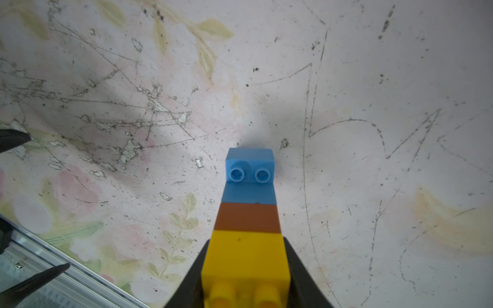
Quick one: gripper-relative move to the light blue bricks at (249,171), all three components? Report lengths in centimetres. Roughly is fine. Answer in JSON. Positive means left and down and forward.
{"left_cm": 0, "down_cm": -3, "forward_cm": 3}
What is the fingertip distance to the yellow brick at (246,255)? Report lengths in centimetres. Roughly is fine. Answer in JSON.
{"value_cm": 3}
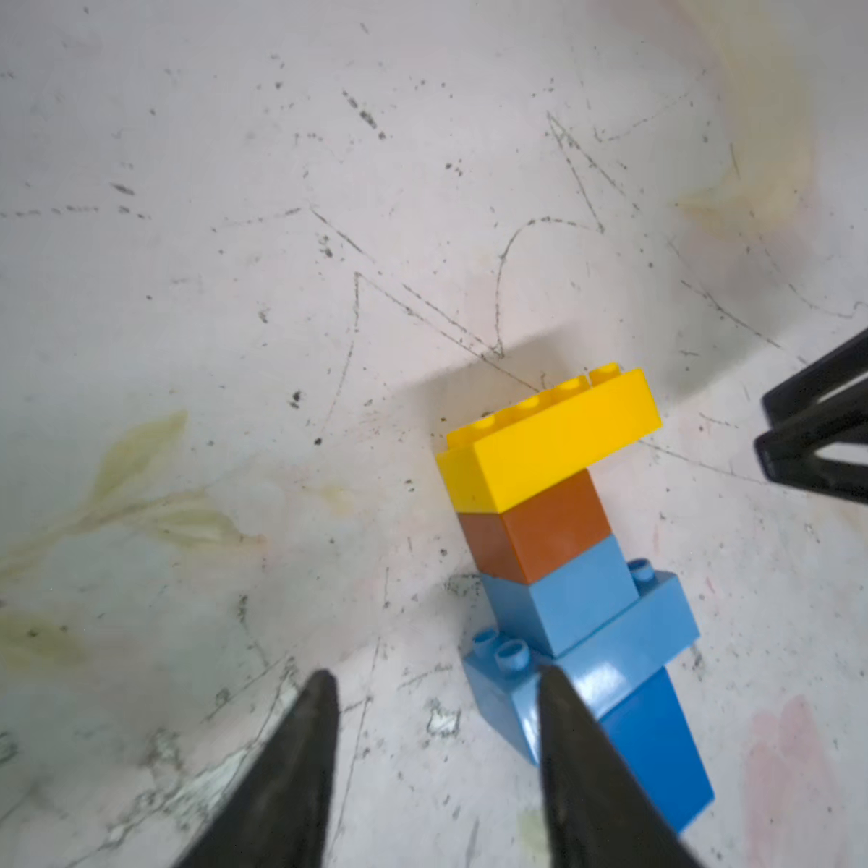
Quick one: gripper-relative move to the brown block at (542,534), all three components? Report lengths in centimetres. Roughly is fine. Answer in JSON. Use signs: + is left and down and forward.
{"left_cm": -3, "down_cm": 0, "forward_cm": 4}
What is the fingertip distance to the yellow end bar at (550,444)? Report lengths in centimetres. Roughly is fine. Answer in JSON.
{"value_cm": 7}
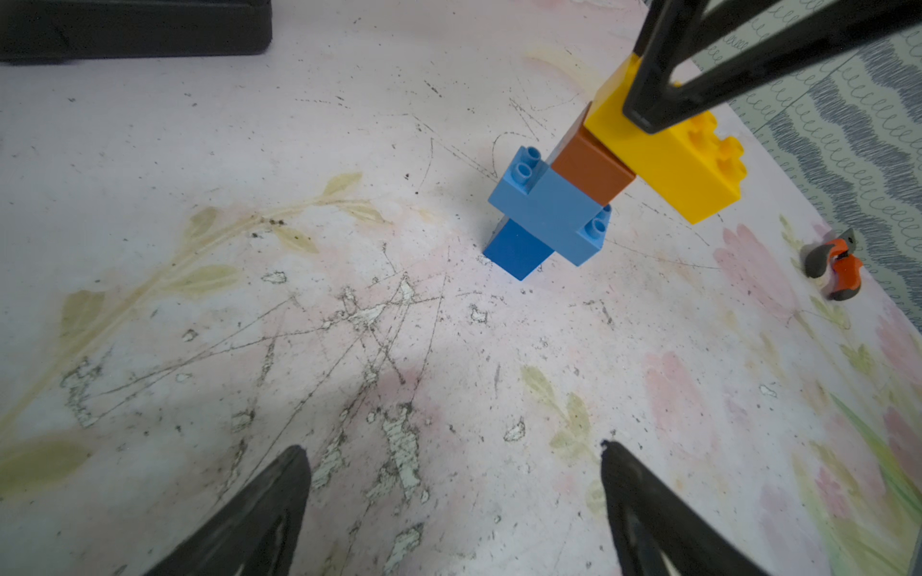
Quick one: gripper-relative move to the brown brick at (590,167), all three components? Report lengths in centimetres. Roughly is fine. Answer in JSON. Count left and down and forward as positive.
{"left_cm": -6, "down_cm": -7, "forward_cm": 9}
What is the fingertip distance to the dark blue brick at (516,251)? Report lengths in centimetres. Roughly is fine. Answer in JSON.
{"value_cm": 13}
